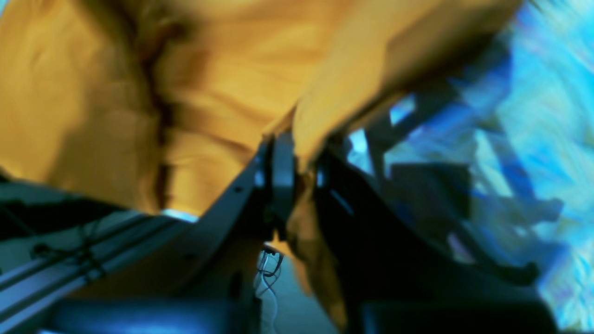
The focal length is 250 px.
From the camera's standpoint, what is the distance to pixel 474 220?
14.7 cm

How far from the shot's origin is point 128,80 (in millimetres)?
172

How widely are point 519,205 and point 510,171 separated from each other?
21mm

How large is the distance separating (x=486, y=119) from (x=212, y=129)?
0.158 meters

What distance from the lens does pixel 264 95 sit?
0.513 feet

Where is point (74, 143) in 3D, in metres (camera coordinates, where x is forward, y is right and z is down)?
(0.201, -0.177, -0.019)

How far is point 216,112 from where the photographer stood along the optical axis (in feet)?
0.540

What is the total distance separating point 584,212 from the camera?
0.454 feet

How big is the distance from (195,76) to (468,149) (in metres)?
0.167

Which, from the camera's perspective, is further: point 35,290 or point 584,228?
point 35,290

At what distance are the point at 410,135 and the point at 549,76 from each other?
3.01 inches

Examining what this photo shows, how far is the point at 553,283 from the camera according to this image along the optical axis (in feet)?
0.486

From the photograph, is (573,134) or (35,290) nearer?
(573,134)

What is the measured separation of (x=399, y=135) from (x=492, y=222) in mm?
78

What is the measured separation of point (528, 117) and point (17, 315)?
1.179ft

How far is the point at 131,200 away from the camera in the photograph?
0.589ft

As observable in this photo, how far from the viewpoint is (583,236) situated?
0.461ft

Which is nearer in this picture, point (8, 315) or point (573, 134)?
point (573, 134)

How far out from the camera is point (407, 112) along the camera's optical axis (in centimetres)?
13.9

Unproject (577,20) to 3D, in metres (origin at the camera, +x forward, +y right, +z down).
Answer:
(0.124, 0.141, -0.074)

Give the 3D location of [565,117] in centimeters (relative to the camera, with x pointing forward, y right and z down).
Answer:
(13.3, 14.3, -2.7)
